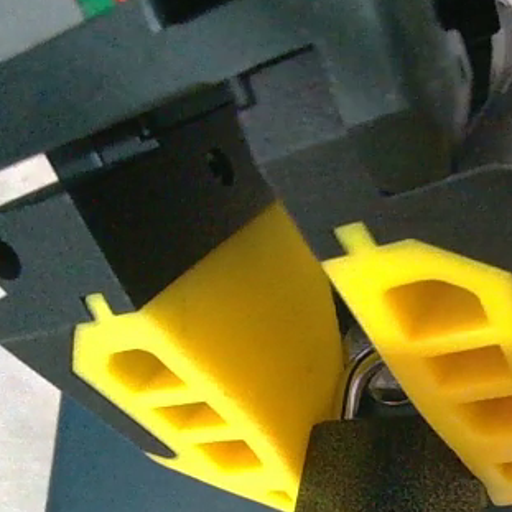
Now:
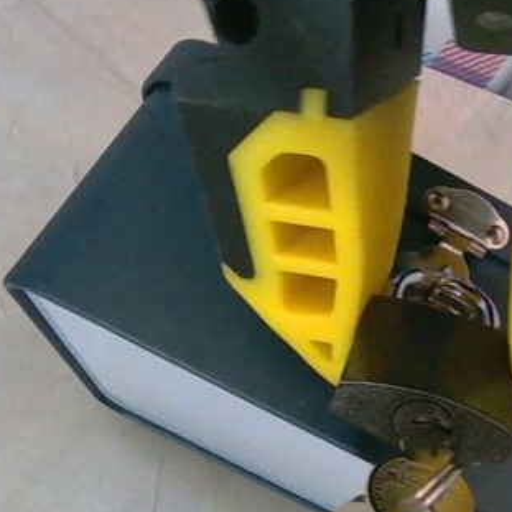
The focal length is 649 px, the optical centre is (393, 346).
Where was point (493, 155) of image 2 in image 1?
out of view
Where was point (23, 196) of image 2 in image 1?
hidden
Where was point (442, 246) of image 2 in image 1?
moved
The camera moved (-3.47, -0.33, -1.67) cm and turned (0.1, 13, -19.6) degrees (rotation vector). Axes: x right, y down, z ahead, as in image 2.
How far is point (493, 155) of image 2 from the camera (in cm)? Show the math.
Match in image 1: out of view, so can't triangulate
Estimated depth ≈ 59.5 cm
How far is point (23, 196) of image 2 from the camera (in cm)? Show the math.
Match in image 1: hidden, so can't triangulate
Estimated depth ≈ 28.9 cm
